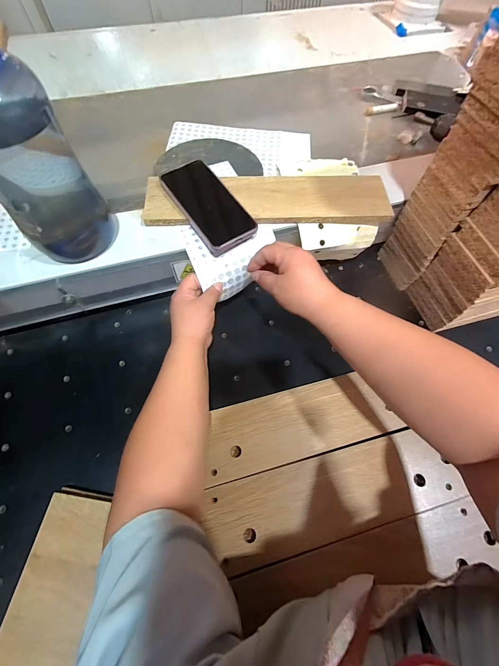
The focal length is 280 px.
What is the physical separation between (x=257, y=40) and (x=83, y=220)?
632mm

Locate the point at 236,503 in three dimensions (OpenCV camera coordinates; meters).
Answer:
(-0.016, 0.206, 0.338)

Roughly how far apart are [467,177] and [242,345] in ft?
1.223

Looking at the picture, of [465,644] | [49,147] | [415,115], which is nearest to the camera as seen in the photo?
[465,644]

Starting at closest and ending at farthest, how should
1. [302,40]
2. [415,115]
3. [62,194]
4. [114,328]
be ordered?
[62,194]
[114,328]
[415,115]
[302,40]

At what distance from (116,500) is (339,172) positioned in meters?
0.552

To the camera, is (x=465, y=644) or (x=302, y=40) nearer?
(x=465, y=644)

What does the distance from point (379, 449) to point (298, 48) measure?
845 mm

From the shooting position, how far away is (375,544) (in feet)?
1.101

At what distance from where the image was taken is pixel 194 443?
29.4cm

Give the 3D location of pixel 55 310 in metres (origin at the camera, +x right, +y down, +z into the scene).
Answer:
(-0.293, -0.035, 0.424)

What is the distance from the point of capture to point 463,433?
23.4 cm

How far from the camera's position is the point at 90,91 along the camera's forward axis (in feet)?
1.786

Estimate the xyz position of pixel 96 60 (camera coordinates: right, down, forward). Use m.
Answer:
(-0.323, -0.576, 0.593)

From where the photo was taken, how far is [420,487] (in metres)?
0.353

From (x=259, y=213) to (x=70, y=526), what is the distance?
18.25 inches

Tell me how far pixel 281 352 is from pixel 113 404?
0.266 metres

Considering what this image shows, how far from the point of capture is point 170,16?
1430mm

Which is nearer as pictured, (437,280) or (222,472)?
(222,472)

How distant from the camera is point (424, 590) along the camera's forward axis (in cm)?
22.4

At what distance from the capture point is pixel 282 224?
0.427 meters

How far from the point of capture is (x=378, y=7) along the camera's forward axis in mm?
738

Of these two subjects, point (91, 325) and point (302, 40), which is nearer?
point (91, 325)
